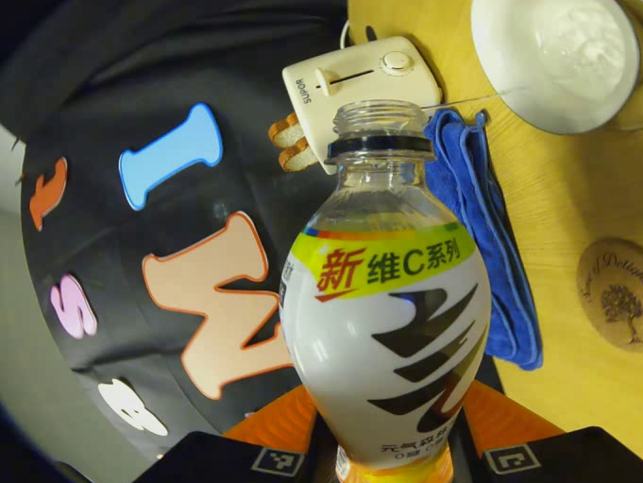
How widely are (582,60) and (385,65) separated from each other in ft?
0.77

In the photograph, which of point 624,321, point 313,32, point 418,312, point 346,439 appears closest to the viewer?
point 418,312

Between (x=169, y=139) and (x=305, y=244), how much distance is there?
703 mm

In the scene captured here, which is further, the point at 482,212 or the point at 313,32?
the point at 313,32

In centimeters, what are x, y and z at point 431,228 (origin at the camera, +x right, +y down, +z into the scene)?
(2.8, -0.4, 7.3)

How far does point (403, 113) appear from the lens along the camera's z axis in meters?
0.08

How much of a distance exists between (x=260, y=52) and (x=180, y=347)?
779 mm

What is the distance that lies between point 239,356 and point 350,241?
64.8cm

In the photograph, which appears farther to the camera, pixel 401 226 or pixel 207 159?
pixel 207 159

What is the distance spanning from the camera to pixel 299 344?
79 mm

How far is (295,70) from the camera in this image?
0.30 metres

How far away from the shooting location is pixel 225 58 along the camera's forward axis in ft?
1.84

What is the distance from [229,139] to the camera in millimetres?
604

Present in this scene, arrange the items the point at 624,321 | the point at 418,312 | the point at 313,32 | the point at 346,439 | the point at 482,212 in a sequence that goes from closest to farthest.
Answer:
the point at 418,312 < the point at 346,439 < the point at 624,321 < the point at 482,212 < the point at 313,32

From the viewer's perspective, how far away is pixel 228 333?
24.26 inches

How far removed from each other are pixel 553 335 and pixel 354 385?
304mm

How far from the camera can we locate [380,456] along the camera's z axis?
0.278 feet

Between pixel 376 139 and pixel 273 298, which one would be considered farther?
pixel 273 298

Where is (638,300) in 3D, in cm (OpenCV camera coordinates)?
(20.0, 4.5, 11.0)

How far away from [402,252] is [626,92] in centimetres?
15.3

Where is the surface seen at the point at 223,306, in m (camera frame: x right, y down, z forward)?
(-0.216, 0.153, 0.614)

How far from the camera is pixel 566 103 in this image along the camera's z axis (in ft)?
0.39

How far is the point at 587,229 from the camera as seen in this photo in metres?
0.15
